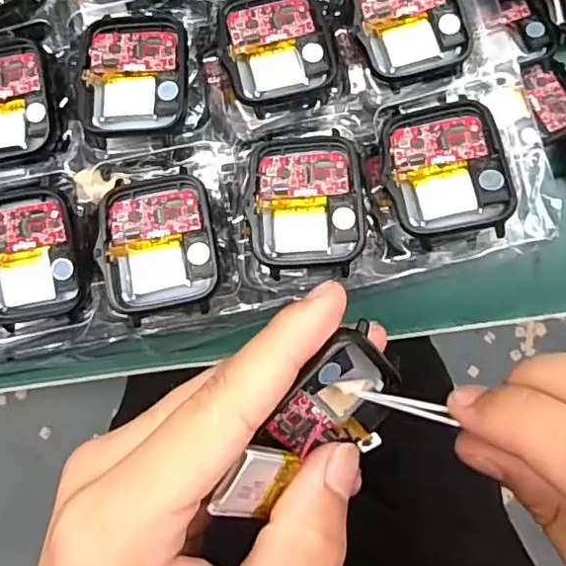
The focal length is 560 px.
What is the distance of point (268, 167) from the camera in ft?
0.619

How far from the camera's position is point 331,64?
0.607ft

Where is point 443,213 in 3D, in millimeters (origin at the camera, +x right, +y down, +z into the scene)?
(52, -25, 185)

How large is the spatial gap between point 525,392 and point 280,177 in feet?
0.313

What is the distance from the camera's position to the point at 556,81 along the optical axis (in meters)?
0.230

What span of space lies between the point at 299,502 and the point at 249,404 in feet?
0.113

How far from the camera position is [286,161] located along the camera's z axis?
0.188 meters

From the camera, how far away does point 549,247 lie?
24.6 centimetres

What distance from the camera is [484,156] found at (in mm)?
182

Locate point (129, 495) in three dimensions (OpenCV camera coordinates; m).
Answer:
(-0.036, 0.047, 0.144)

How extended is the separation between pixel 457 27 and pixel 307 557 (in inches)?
6.63

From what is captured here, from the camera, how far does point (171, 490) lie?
5.72 inches

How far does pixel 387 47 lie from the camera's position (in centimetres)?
18.9

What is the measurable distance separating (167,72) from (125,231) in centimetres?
5.6

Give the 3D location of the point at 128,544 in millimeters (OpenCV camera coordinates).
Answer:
(-36, 57, 143)

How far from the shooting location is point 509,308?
0.249 m
